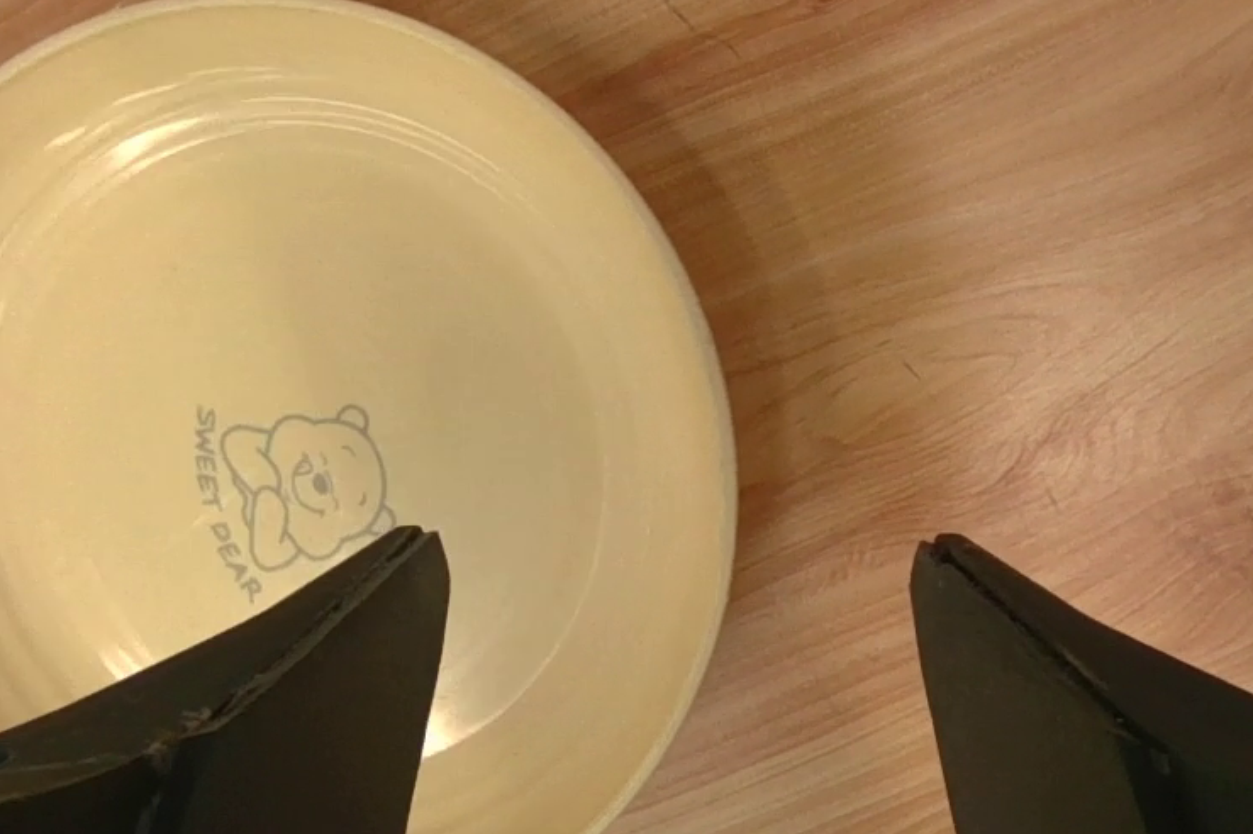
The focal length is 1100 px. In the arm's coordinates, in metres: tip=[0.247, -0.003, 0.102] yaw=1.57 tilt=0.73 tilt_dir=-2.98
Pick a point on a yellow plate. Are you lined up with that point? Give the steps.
Yellow plate: at (267, 431)
Going straight down, the gripper lands at: (722, 462)
Error right in the image ≈ -0.103 m
Error up in the image ≈ 0.002 m
Image right, in the arm's axes = (cos(yaw), sin(yaw)) = (cos(1.57), sin(1.57)) = (0.001, 1.000)
Image up, in the arm's axes = (-sin(yaw), cos(yaw)) = (-1.000, 0.001)
Move = error right × image right + error up × image up = -0.103 × (0.001, 1.000) + 0.002 × (-1.000, 0.001) = (-0.002, -0.103) m
Target = tip + move = (0.247, -0.003) + (-0.002, -0.103) = (0.245, -0.106) m
Distance to move = √((-0.002)² + (-0.103)²) = 0.103 m
Lined up (within 0.02 m)? 0.103 ≥ 0.02, so no
